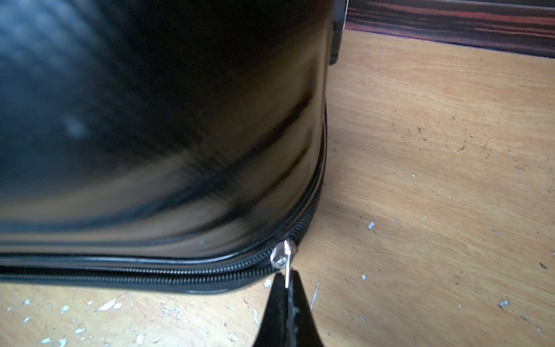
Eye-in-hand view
How much is the distance from the point at column 475, row 286 to the point at column 475, row 140? I need it in centimeters.
15.7 centimeters.
Please verify whether the lens is less than 10 centimeters from the point at column 475, row 140. (Y/N)
N.
The point at column 373, row 326 from the point at column 353, row 206, distance? I need it in centimeters.
9.5 centimeters.
What depth would a depth sensor at the camera report for the point at column 365, row 118? I need it in centimeters.
25.6 centimeters.
What distance separates the point at column 434, row 307 from the camera? I need it in centimeters.
16.0 centimeters.
Which lies at the greater depth: the point at column 353, row 206 or the point at column 373, row 326?
The point at column 353, row 206.
Quick one: how much further out is the point at column 384, row 143 than the point at column 475, row 286? I need it in centimeters.
7.2 centimeters.
I'd like to know the distance between the point at column 365, row 118 and the point at column 384, row 143. I need it in centimeters.
4.1 centimeters.
